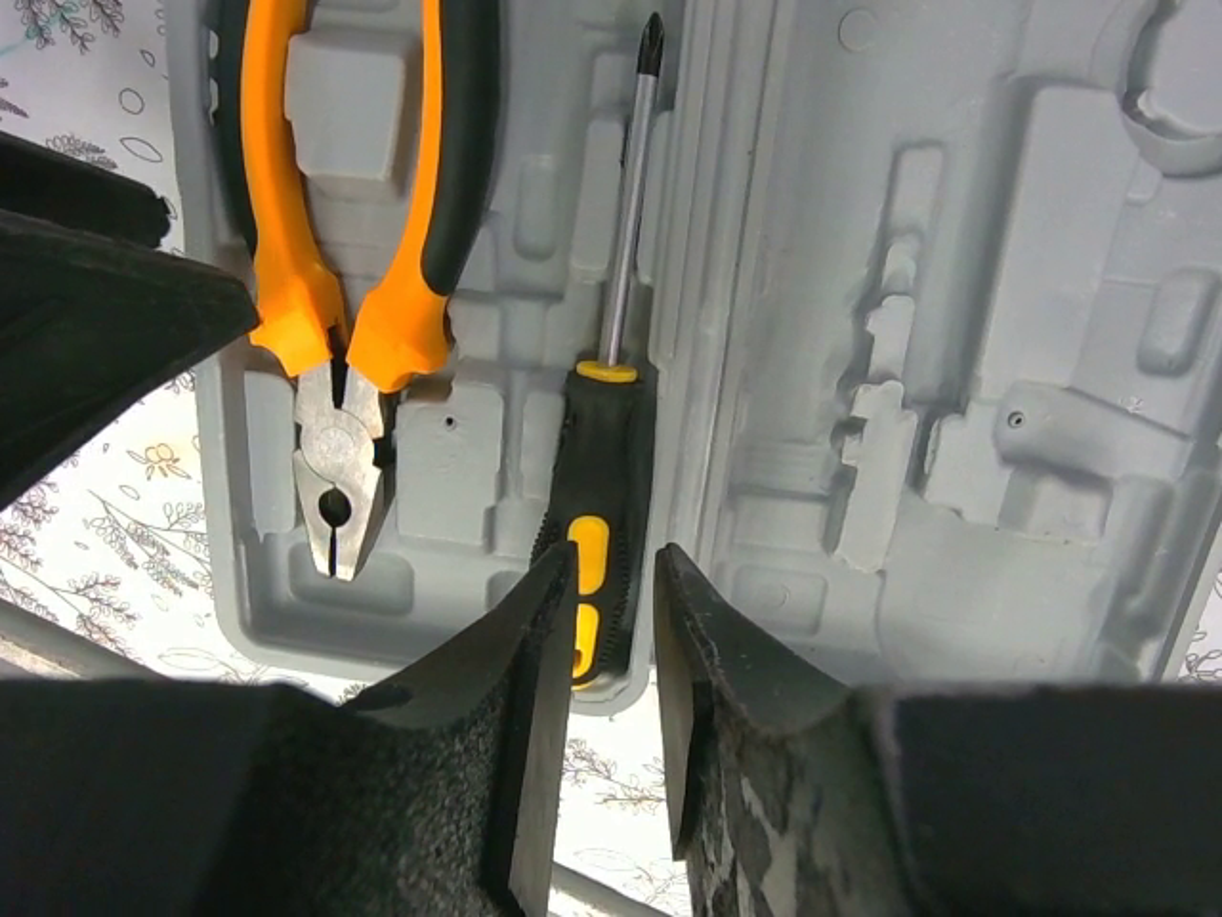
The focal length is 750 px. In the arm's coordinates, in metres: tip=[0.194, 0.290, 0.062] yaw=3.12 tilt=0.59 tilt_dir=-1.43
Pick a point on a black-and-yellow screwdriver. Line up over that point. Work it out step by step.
Black-and-yellow screwdriver: pixel (604, 453)
Going straight down, the gripper lands at: (631, 501)
Gap right in the picture ≈ -0.007 m
Gap up in the picture ≈ 0.012 m
Picture right, in the arm's axes = (cos(yaw), sin(yaw)) = (cos(3.12), sin(3.12)) = (-1.000, 0.022)
Picture up, in the arm's axes = (-sin(yaw), cos(yaw)) = (-0.022, -1.000)
Move = gap right × picture right + gap up × picture up = -0.007 × (-1.000, 0.022) + 0.012 × (-0.022, -1.000) = (0.007, -0.012) m
Goal = tip + move = (0.194, 0.290) + (0.007, -0.012) = (0.201, 0.278) m
Distance to move = √(0.007² + (-0.012)²) = 0.014 m
Lined up to begin with (within 0.02 m)? 0.014 < 0.02, so yes
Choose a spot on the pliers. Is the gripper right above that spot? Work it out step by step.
Pliers: pixel (350, 371)
Going straight down, the gripper lands at: (631, 501)
Gap right in the picture ≈ -0.070 m
Gap up in the picture ≈ 0.032 m
Picture right, in the arm's axes = (cos(yaw), sin(yaw)) = (cos(3.12), sin(3.12)) = (-1.000, 0.022)
Picture up, in the arm's axes = (-sin(yaw), cos(yaw)) = (-0.022, -1.000)
Move = gap right × picture right + gap up × picture up = -0.070 × (-1.000, 0.022) + 0.032 × (-0.022, -1.000) = (0.069, -0.034) m
Goal = tip + move = (0.194, 0.290) + (0.069, -0.034) = (0.263, 0.256) m
Distance to move = √(0.069² + (-0.034)²) = 0.077 m
Lined up (within 0.02 m)? 0.077 ≥ 0.02, so no
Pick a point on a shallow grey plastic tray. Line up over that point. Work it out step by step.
Shallow grey plastic tray: pixel (930, 247)
Going straight down, the gripper lands at: (631, 501)
Gap right in the picture ≈ 0.070 m
Gap up in the picture ≈ 0.060 m
Picture right, in the arm's axes = (cos(yaw), sin(yaw)) = (cos(3.12), sin(3.12)) = (-1.000, 0.022)
Picture up, in the arm's axes = (-sin(yaw), cos(yaw)) = (-0.022, -1.000)
Move = gap right × picture right + gap up × picture up = 0.070 × (-1.000, 0.022) + 0.060 × (-0.022, -1.000) = (-0.071, -0.058) m
Goal = tip + move = (0.194, 0.290) + (-0.071, -0.058) = (0.123, 0.232) m
Distance to move = √((-0.071)² + (-0.058)²) = 0.092 m
Lined up to begin with (within 0.02 m)? 0.092 ≥ 0.02, so no
